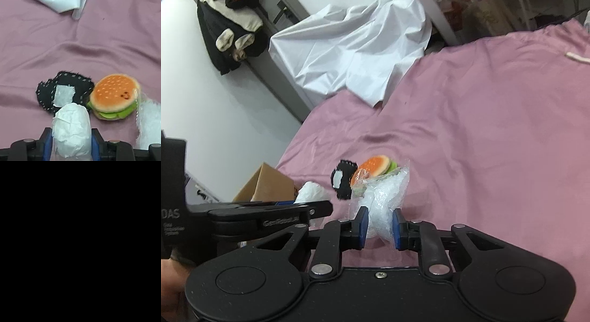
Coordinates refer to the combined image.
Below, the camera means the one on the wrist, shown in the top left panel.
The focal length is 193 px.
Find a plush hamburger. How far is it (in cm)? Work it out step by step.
Pixel: (114, 96)
Edge pixels: (89, 97), (140, 97)
Span in the image = 140 − 89 = 51 px
Actual span ≈ 5.5 cm
Distance from the camera = focal length × actual span ÷ span in the image = 193 × 5.5 ÷ 51 = 20.8 cm
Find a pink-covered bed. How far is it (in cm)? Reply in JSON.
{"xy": [151, 38], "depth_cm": 27.6}
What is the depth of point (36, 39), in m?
0.296
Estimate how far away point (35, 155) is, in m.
0.098
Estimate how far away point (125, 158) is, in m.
0.084
